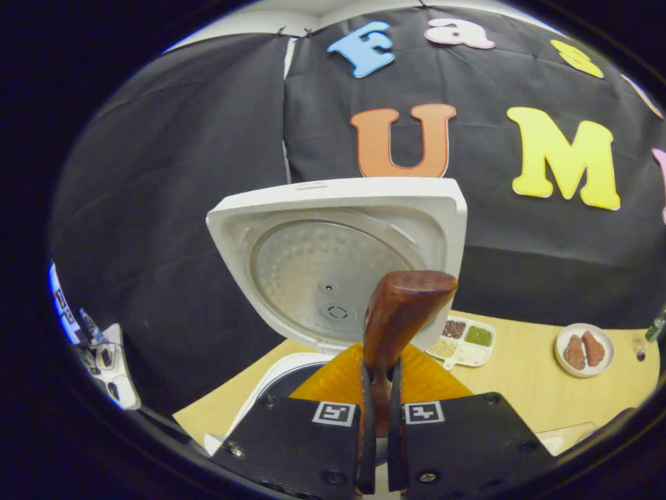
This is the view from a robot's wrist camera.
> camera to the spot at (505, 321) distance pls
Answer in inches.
16.9 inches
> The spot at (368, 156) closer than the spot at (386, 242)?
no
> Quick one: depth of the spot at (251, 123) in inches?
23.3 inches
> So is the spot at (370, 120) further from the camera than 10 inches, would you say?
yes
